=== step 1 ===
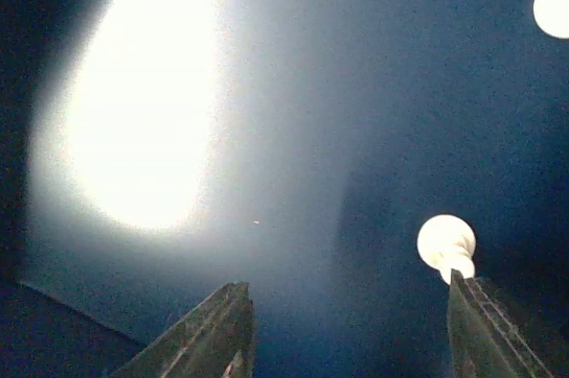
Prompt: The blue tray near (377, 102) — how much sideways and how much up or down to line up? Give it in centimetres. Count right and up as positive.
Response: [+0.4, +2.9]

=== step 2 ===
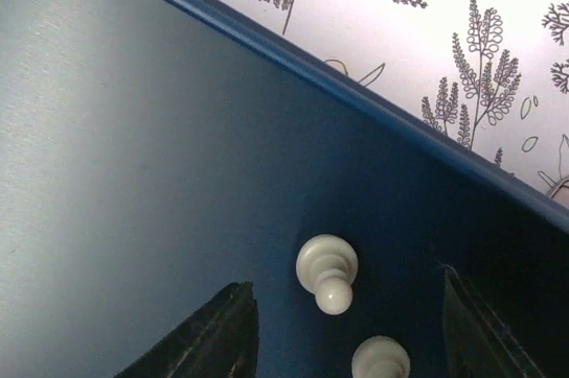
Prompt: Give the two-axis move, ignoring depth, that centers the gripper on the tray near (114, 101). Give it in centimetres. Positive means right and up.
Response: [-6.0, +3.5]

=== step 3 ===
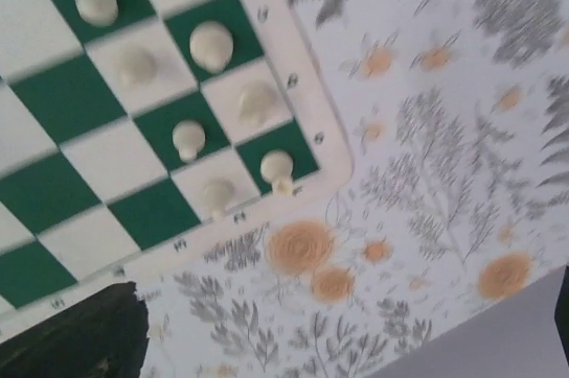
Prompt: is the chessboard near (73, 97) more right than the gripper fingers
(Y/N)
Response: N

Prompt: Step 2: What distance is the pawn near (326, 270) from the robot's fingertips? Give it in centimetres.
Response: 1.4

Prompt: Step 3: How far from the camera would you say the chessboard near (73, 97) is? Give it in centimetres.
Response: 21.0

